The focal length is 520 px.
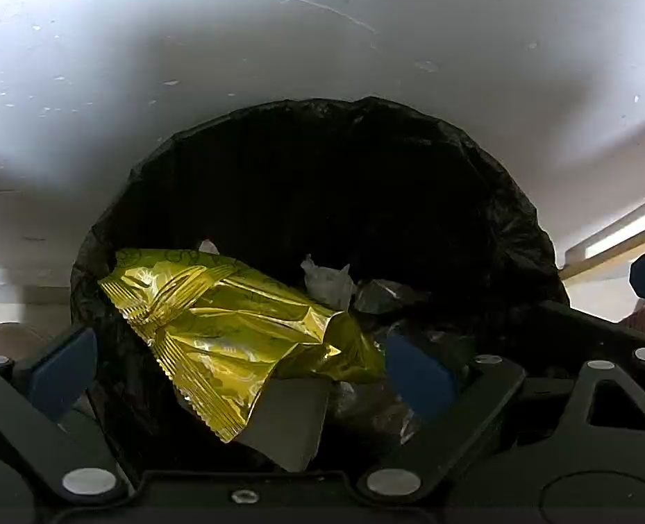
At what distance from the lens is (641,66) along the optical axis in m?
0.271

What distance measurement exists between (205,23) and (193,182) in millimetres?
91

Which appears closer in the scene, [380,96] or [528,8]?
[528,8]

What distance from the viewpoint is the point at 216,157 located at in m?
0.273

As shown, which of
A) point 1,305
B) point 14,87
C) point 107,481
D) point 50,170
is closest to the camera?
point 107,481

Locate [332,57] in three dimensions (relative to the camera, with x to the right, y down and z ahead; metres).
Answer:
(0.007, -0.102, 0.247)

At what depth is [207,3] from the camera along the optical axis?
0.200m

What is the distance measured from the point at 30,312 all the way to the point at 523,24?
1.930 ft

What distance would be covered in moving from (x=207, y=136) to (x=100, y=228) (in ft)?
0.246

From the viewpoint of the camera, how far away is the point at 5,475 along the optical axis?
0.057 metres

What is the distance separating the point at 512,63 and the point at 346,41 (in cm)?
9.9

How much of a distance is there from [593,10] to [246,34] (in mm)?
182

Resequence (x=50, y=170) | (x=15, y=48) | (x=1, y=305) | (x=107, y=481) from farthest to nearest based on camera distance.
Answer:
1. (x=1, y=305)
2. (x=50, y=170)
3. (x=15, y=48)
4. (x=107, y=481)

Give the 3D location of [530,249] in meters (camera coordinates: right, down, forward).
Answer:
(0.129, -0.005, 0.304)

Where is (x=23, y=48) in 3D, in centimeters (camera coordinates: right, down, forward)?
(-14.1, -10.1, 20.2)

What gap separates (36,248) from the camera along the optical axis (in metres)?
0.441

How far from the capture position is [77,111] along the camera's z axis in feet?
0.847

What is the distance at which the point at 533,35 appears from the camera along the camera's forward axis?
241mm

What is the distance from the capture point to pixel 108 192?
351mm

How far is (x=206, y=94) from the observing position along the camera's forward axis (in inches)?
10.31

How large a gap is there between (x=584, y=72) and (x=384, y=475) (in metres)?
0.296

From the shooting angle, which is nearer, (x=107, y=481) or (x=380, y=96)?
(x=107, y=481)
